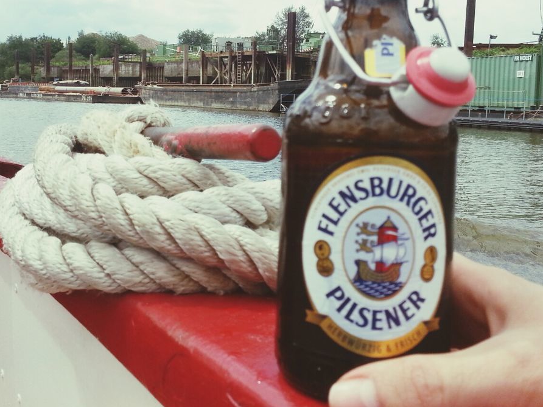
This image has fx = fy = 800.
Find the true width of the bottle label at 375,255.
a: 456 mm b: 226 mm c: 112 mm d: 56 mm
d
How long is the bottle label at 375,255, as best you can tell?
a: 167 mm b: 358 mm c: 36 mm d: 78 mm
d
